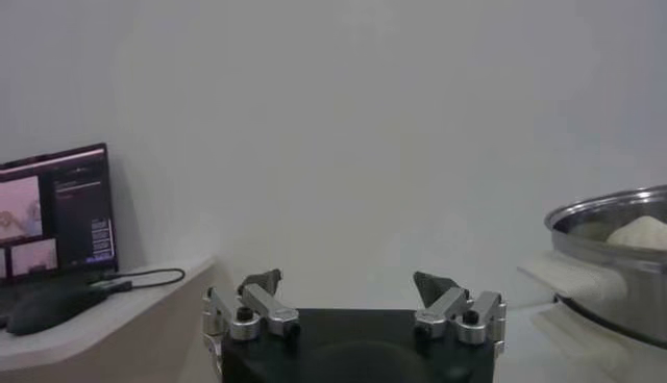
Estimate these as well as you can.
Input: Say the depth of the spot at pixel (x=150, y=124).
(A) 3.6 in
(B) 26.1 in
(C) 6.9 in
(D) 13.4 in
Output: B
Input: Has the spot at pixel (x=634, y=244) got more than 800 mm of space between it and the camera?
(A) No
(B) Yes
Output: A
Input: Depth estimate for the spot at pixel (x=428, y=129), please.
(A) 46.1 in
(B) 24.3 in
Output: B
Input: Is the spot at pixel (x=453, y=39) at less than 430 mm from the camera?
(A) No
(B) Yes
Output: A
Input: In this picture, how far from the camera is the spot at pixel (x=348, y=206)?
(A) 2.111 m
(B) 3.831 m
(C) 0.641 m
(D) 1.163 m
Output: C
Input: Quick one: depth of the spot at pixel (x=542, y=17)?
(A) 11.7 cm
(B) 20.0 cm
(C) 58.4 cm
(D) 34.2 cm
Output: C
